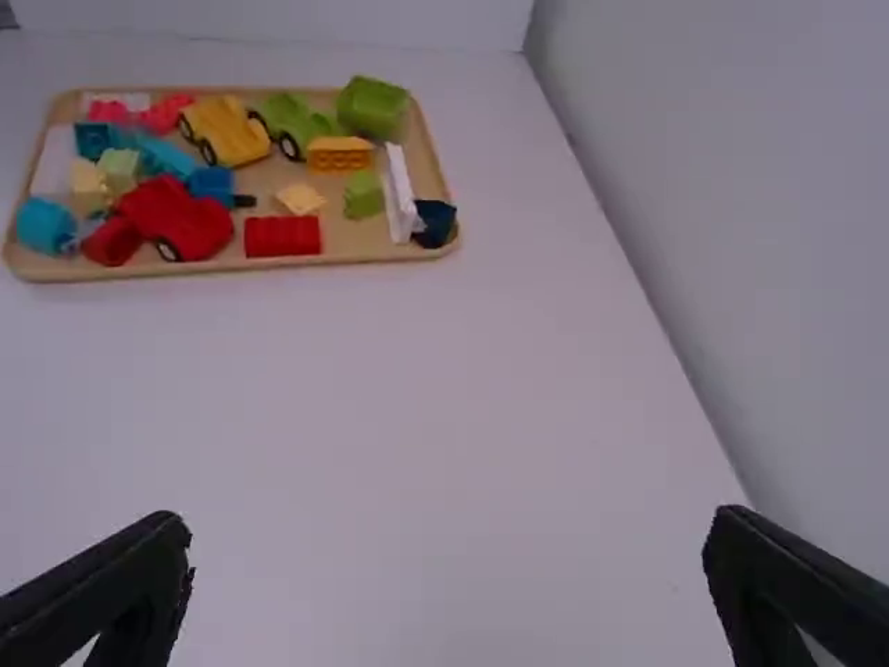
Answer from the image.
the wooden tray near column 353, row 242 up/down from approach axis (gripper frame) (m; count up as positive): -0.065
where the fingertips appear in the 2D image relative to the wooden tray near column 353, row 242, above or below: below
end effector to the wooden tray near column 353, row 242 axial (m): 0.419
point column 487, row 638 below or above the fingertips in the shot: below
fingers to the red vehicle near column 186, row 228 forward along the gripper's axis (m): 0.370
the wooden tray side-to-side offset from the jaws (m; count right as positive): -0.088
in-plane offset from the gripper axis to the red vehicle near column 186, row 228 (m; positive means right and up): -0.216, -0.039
